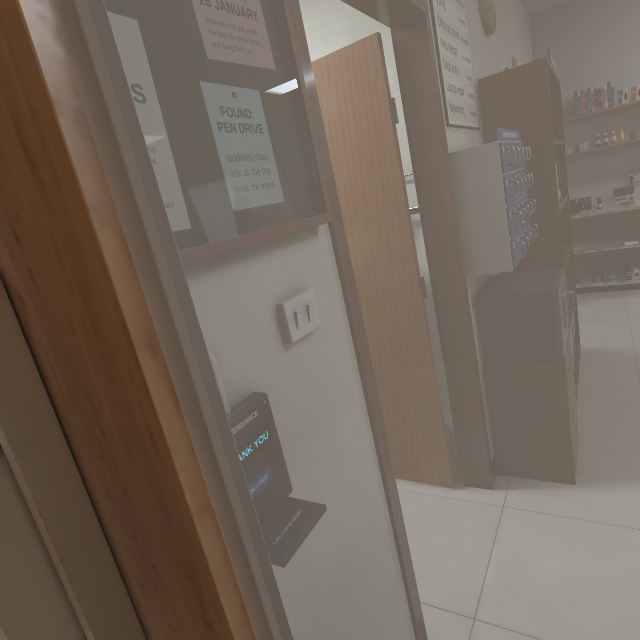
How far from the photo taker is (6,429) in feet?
0.809

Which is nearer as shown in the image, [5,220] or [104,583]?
[5,220]

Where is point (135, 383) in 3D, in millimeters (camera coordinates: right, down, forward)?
(-91, 31, 218)

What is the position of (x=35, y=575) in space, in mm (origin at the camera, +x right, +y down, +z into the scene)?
(-171, 153, 266)

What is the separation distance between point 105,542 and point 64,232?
0.206 m

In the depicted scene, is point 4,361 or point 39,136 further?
point 4,361

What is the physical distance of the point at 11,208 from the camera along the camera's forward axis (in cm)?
22.3

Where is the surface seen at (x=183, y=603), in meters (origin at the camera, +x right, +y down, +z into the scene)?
(-0.083, 0.172, 0.269)

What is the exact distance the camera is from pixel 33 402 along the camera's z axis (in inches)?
10.19

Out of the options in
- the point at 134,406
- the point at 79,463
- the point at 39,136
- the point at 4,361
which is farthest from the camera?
the point at 79,463

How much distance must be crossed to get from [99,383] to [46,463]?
7.4 cm

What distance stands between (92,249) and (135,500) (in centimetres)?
14.8

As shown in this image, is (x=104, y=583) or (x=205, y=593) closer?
(x=205, y=593)

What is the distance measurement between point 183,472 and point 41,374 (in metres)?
0.113

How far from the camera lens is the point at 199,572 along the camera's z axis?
24.7 cm

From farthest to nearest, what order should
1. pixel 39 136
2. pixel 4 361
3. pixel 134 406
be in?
pixel 4 361, pixel 134 406, pixel 39 136

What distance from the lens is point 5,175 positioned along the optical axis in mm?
216

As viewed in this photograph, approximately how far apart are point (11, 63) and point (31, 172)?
44mm

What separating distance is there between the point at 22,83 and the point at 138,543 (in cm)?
25.3

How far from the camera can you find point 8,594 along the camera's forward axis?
254mm

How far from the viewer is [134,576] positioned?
293 mm

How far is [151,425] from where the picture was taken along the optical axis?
22.3 cm

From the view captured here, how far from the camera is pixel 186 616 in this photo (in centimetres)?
27.3
